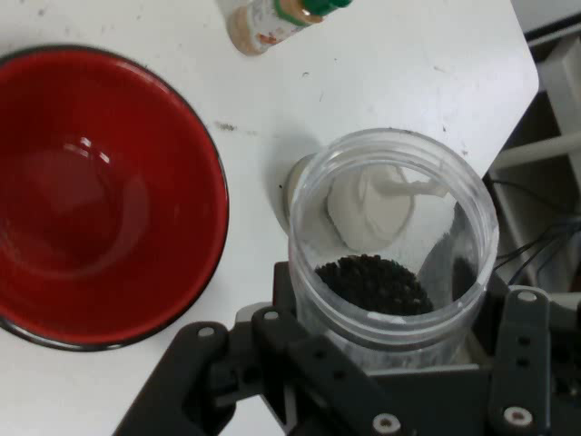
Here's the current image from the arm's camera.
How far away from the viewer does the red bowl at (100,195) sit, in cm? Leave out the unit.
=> 33.3
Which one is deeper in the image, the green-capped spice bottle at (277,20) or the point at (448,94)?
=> point at (448,94)
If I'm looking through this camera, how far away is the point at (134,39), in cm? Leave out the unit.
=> 36.8
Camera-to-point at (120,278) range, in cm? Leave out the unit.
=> 32.2
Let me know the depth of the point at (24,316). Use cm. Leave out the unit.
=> 25.4
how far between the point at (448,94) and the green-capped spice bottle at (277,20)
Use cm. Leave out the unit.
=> 31.6
